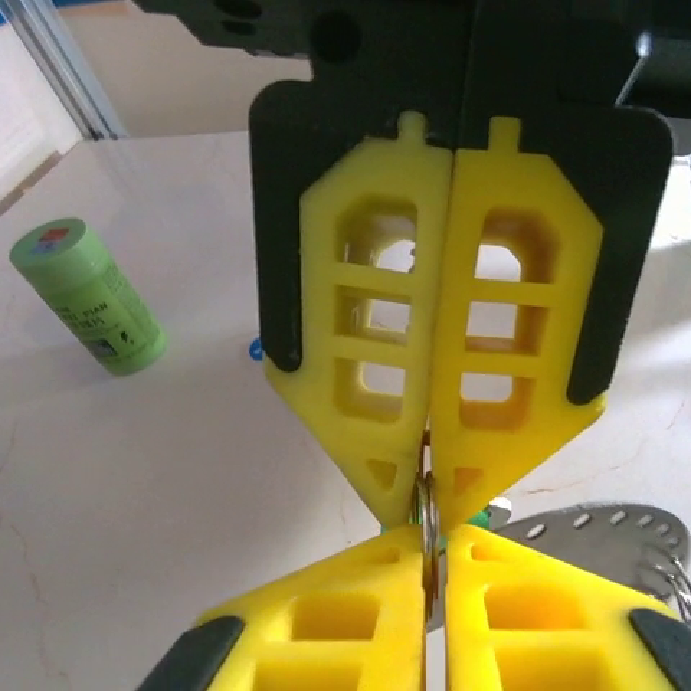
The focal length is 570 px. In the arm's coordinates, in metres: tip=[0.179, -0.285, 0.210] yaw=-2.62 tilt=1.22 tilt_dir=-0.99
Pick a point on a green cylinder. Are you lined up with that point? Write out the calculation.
Green cylinder: pixel (66, 262)
Going straight down, the gripper lands at: (436, 555)
Offset right in the picture ~ -0.243 m
Offset up in the picture ~ 0.236 m
Picture right, in the arm's axes = (cos(yaw), sin(yaw)) = (cos(-2.62), sin(-2.62)) = (-0.867, -0.498)
Picture up, in the arm's axes = (-sin(yaw), cos(yaw)) = (0.498, -0.867)
Move = offset right * picture right + offset up * picture up = -0.243 * (-0.867, -0.498) + 0.236 * (0.498, -0.867) = (0.328, -0.084) m
Goal = tip + move = (0.179, -0.285) + (0.328, -0.084) = (0.507, -0.369) m
Length of the move = sqrt(0.328**2 + (-0.084)**2) = 0.339 m
Lined up (within 0.02 m)? 0.339 >= 0.02, so no
